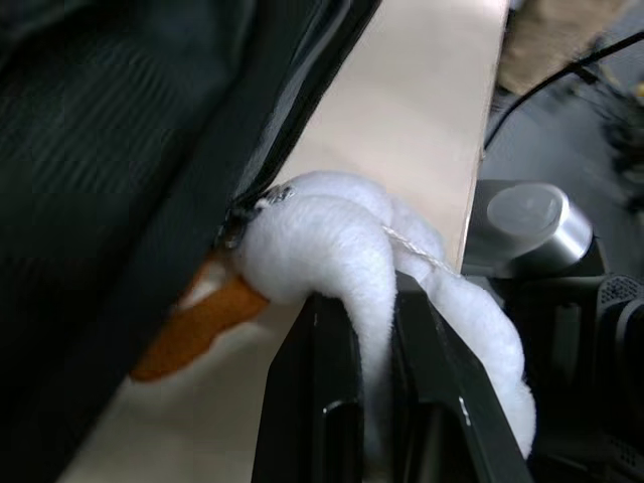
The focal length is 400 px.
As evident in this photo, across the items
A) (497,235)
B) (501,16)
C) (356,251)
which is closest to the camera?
(356,251)

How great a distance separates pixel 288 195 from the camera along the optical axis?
8.6 cm

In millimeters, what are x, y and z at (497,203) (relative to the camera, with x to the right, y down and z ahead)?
(147, -31, 342)

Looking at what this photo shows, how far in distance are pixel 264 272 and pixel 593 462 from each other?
228 mm

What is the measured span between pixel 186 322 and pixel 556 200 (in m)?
0.301

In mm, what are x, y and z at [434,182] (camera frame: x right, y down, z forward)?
(38, -20, 140)

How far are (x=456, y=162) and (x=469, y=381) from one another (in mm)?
102

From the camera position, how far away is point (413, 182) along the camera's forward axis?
136mm

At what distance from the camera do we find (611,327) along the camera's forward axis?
221mm

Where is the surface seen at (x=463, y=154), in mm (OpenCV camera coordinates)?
(52, -32, 150)

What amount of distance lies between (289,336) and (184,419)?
0.033 meters

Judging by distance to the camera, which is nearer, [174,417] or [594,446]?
[174,417]

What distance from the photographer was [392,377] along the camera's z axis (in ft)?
0.219

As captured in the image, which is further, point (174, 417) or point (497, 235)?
point (497, 235)

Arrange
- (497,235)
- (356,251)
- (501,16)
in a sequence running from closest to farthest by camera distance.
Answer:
(356,251) < (501,16) < (497,235)

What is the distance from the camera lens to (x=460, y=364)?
65 mm

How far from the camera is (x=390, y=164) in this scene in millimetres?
133

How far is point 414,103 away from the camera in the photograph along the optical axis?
150 mm

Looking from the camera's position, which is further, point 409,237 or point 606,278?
point 606,278

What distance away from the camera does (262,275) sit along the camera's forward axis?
8.4 centimetres

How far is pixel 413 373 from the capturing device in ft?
0.200

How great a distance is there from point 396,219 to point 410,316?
0.038 meters
